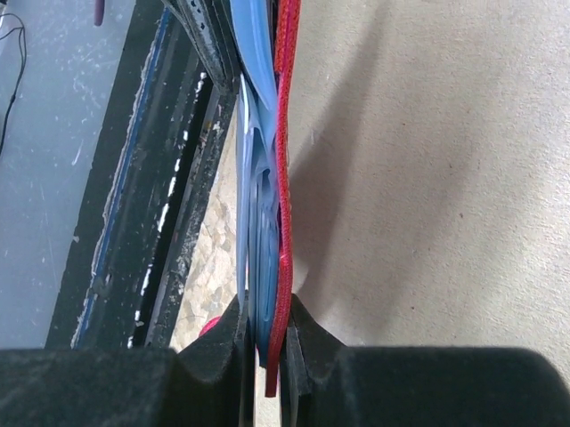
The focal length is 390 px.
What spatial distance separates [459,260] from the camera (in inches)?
5.72

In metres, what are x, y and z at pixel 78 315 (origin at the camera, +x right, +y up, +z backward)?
(-0.164, -0.081, -0.300)

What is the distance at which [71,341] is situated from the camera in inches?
11.86

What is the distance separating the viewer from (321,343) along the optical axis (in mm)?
92

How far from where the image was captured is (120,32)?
323 mm

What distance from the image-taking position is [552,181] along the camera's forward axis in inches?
5.17

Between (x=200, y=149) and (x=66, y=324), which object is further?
(x=66, y=324)

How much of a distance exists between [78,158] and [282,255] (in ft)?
1.01

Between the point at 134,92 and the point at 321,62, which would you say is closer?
the point at 321,62

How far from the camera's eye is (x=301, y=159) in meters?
0.20

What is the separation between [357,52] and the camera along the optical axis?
7.31 inches

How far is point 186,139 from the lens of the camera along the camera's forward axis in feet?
0.83

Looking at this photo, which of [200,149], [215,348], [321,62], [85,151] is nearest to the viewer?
[215,348]

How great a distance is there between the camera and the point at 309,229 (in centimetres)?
18.8

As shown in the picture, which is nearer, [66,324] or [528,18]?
[528,18]

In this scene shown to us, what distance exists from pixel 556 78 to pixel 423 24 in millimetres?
58

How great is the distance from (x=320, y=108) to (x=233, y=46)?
0.10 m

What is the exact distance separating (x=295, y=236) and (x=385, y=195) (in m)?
0.05

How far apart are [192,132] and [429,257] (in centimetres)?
17.2

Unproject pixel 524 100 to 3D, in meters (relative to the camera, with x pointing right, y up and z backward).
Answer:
(0.085, 0.040, -0.140)

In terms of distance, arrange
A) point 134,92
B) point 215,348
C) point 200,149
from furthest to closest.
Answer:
point 134,92, point 200,149, point 215,348

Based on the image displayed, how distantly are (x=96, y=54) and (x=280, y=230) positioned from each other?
1.115 ft

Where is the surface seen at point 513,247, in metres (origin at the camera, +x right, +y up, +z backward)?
(0.079, -0.012, -0.135)
